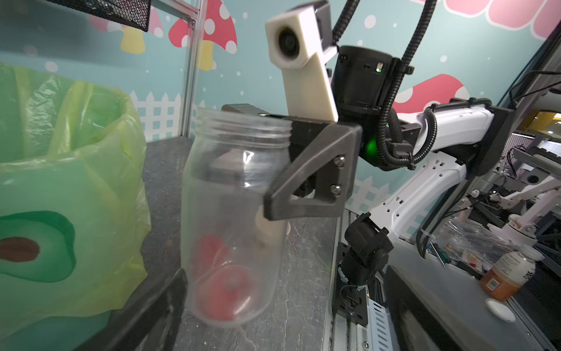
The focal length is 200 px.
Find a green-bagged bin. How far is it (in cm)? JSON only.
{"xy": [74, 215], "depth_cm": 12.9}
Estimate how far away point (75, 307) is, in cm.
15.7
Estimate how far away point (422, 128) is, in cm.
28.9
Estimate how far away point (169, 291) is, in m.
0.082
